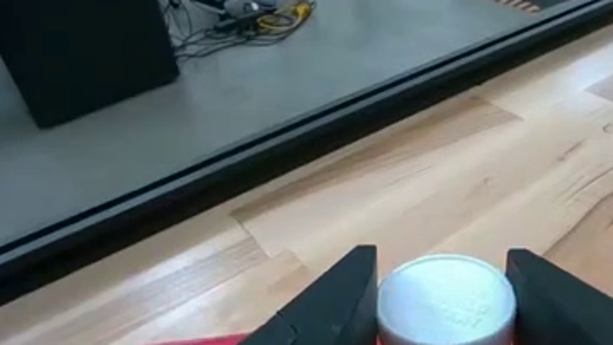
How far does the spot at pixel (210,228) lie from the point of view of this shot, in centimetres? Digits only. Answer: 27
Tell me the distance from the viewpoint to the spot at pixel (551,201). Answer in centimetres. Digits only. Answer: 24
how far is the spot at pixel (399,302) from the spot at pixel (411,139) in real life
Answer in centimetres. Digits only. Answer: 22
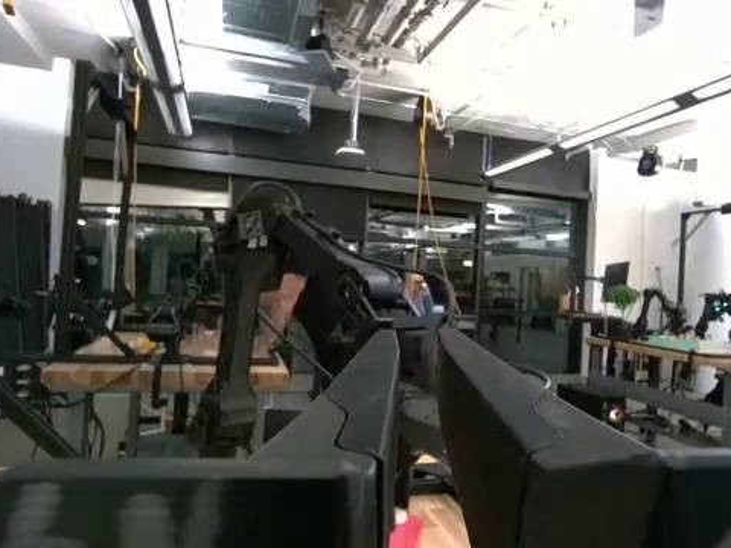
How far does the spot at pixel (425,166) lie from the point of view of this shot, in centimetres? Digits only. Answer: 546
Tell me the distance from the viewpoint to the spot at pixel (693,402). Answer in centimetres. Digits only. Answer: 300
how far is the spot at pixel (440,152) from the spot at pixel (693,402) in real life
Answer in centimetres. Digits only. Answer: 350
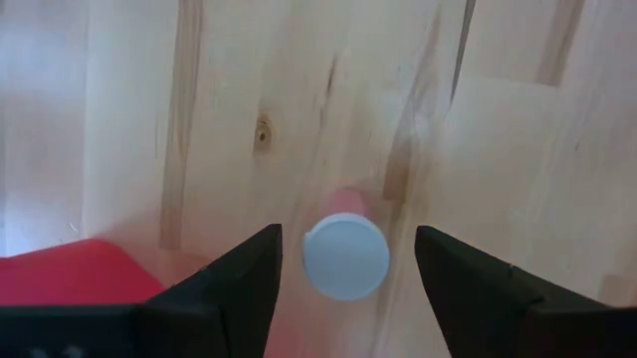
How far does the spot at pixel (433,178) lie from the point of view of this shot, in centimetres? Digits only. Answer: 15
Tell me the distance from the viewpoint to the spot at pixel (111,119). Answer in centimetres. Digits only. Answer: 16
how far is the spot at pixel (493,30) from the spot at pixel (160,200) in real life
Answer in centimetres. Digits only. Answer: 17
